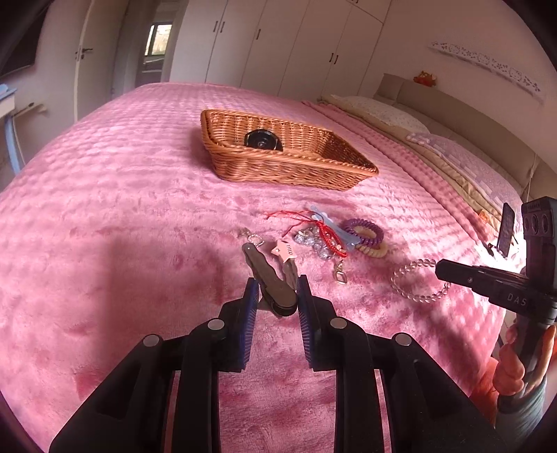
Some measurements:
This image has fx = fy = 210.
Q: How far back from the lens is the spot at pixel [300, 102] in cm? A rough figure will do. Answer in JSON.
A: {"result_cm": 134}
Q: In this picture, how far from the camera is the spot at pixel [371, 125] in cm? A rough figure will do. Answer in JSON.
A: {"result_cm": 110}
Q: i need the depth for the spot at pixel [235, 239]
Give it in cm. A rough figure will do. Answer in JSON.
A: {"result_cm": 20}
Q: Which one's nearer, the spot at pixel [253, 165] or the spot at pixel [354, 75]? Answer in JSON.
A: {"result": "spot at pixel [253, 165]"}
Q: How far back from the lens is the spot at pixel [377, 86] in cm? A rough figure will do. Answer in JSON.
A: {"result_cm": 180}
